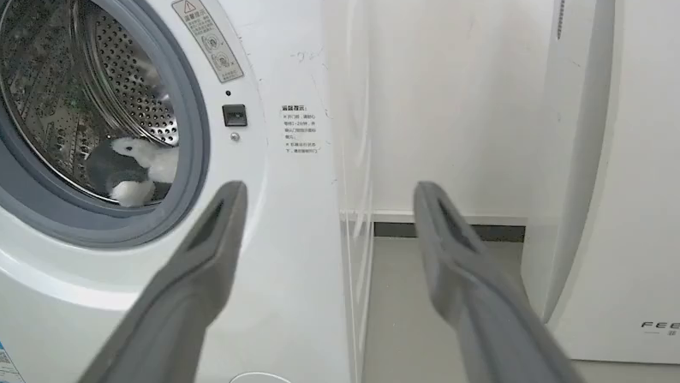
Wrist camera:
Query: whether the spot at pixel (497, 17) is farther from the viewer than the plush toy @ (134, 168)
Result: yep
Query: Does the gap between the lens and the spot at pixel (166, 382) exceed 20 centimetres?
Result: nope
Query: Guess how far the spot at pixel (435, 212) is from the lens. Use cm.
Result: 10.3 centimetres
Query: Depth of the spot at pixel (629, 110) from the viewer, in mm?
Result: 480 millimetres
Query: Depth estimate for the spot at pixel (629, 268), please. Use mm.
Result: 584 millimetres
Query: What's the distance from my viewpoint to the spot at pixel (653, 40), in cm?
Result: 44.4 centimetres
